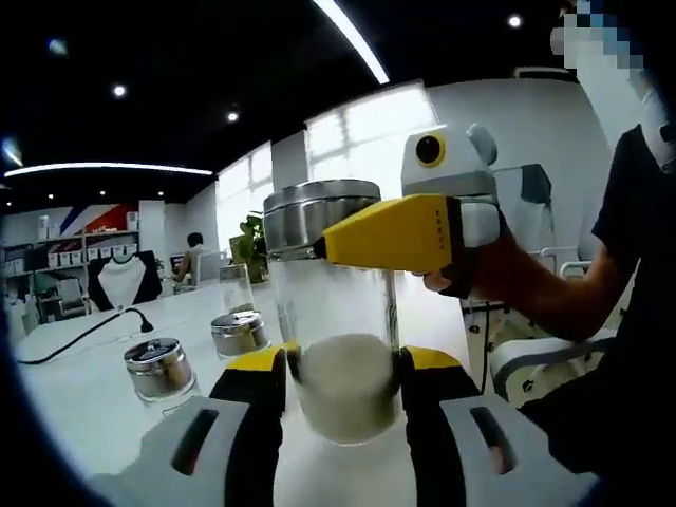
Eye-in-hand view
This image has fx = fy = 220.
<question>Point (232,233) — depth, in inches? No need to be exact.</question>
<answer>142 in.</answer>
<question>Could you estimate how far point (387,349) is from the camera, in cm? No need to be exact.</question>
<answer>It's about 9 cm away.</answer>
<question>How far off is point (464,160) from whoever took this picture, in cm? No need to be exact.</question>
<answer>The camera is 13 cm from point (464,160).</answer>
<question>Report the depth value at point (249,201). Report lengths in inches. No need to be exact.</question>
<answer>Somewhere near 132 in.</answer>
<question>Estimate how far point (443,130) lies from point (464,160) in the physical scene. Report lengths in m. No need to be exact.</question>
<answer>It's about 0.03 m.</answer>
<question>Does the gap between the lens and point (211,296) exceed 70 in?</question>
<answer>nope</answer>
